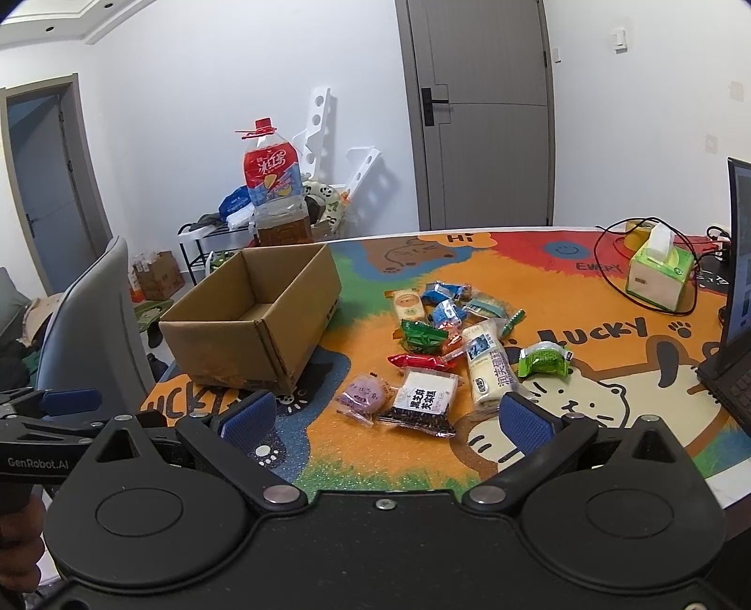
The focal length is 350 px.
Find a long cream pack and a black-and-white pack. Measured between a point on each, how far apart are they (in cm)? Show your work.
Long cream pack: pixel (488, 368), depth ≈ 32.8 cm
Black-and-white pack: pixel (423, 399), depth ≈ 30.5 cm
Gap across the image ≈ 7.1 cm
Depth gap = 32.8 - 30.5 = 2.3 cm
Distance = √(gap across the image² + depth gap²) = √(7.1² + 2.3²) = 7.5 cm
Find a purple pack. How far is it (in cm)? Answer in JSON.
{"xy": [364, 394], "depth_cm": 32.8}
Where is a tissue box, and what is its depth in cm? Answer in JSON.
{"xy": [660, 277], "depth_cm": 39.2}
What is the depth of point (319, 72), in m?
1.66
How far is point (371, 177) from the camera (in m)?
2.00
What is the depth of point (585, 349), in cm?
36.9
